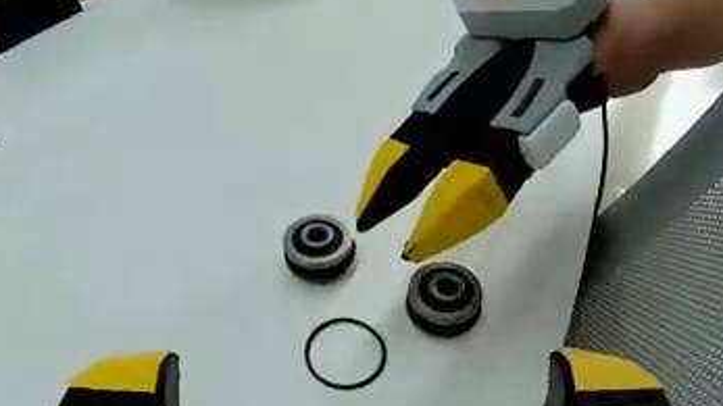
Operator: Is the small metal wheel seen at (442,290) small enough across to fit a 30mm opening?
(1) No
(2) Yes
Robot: 1
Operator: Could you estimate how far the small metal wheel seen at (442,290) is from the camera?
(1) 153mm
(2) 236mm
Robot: 2
